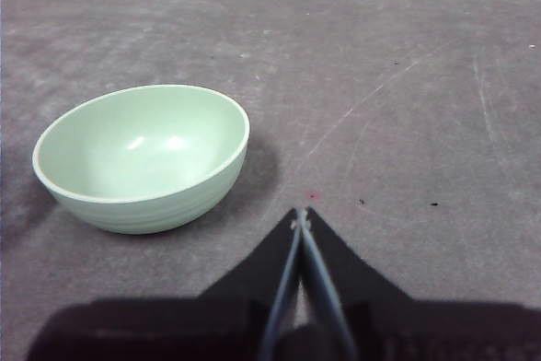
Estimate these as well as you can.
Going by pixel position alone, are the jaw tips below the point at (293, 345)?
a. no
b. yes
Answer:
a. no
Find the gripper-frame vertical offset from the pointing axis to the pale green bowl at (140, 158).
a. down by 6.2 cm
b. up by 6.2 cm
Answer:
a. down by 6.2 cm
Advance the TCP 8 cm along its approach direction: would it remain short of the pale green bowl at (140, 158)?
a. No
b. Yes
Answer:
b. Yes
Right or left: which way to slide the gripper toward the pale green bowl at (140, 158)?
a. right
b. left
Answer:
b. left
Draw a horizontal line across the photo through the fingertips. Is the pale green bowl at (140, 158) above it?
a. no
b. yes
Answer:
b. yes
